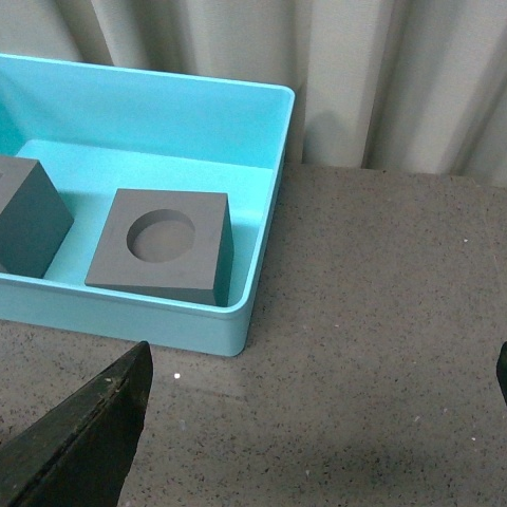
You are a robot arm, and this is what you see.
From which side should air be blown at the square-recess cube at (7, 221) to move it toward the photo's middle, right or left? Left
Should the camera swing left or right to bring the box at (108, 129) toward the centre of the view? Left
With the camera turning rightward, would whatever is at the centre of the current view leave the shot later or earlier than the square-recess cube at (7, 221)? Later
